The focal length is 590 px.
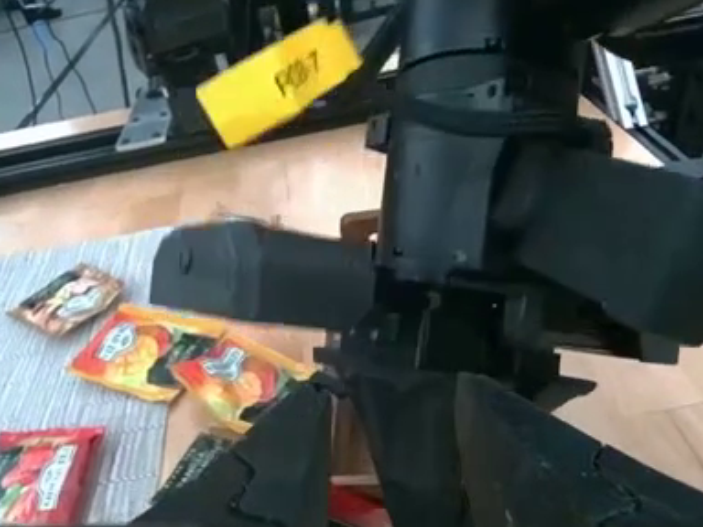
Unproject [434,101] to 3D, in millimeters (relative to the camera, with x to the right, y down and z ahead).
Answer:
(23, -45, 168)

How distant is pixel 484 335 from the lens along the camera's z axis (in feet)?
0.56

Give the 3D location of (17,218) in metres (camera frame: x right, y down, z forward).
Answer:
(-0.302, -0.040, 0.526)

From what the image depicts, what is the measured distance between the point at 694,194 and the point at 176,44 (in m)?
0.49

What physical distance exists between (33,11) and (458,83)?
1142 millimetres

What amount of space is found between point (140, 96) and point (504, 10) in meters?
0.57

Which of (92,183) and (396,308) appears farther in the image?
(92,183)

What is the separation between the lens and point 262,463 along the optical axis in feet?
0.23

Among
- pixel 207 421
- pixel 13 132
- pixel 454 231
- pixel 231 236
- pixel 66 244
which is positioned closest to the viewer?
pixel 231 236

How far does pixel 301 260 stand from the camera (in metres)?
0.13

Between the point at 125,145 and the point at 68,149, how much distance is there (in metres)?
0.07

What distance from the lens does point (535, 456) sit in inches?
2.81

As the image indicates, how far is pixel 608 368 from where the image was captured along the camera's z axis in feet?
0.99

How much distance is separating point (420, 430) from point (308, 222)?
0.990ft

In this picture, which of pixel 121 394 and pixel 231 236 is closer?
pixel 231 236

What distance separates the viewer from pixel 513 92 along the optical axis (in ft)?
0.53

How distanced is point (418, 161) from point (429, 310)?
0.04 m

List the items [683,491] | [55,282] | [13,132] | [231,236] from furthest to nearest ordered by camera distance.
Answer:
1. [13,132]
2. [55,282]
3. [231,236]
4. [683,491]

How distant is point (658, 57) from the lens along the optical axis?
0.58m

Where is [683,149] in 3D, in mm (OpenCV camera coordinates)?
(345, -118, 628)

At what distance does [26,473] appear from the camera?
28.6 cm

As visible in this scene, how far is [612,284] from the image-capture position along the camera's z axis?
13.5 cm

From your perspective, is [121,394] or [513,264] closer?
[513,264]
